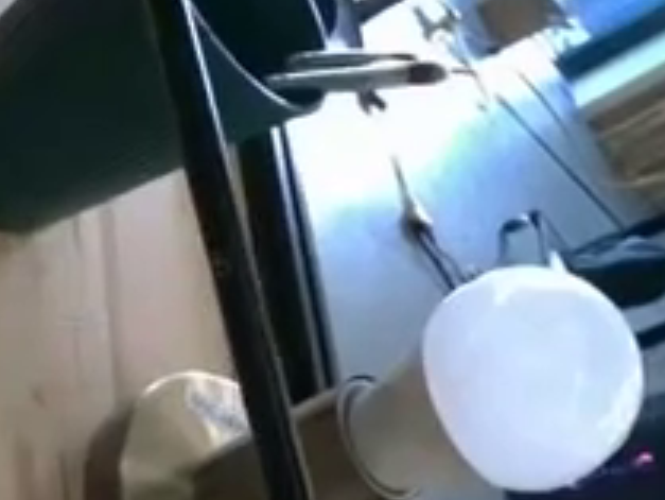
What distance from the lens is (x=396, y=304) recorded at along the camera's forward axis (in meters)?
2.76

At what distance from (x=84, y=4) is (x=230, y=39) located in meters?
0.06

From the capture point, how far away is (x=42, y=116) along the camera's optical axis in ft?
0.94

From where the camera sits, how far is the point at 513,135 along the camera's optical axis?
4551mm

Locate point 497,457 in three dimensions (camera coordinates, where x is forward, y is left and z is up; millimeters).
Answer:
(261, -41, -53)

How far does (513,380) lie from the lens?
25.9cm

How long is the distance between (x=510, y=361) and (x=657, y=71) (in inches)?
207.69

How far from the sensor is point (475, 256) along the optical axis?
3465mm

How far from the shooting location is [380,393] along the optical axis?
0.28m

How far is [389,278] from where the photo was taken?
2809mm

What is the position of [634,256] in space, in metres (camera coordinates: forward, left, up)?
(3.644, -1.017, -0.034)

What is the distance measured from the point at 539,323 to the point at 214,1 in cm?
13.8

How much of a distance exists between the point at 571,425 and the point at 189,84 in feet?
0.55

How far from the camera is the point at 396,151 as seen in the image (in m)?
3.25

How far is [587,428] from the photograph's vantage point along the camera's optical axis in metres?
0.26

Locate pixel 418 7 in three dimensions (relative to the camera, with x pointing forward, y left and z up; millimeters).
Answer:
(4002, -304, 884)

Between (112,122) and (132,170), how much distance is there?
21mm

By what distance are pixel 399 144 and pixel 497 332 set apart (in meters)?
3.06
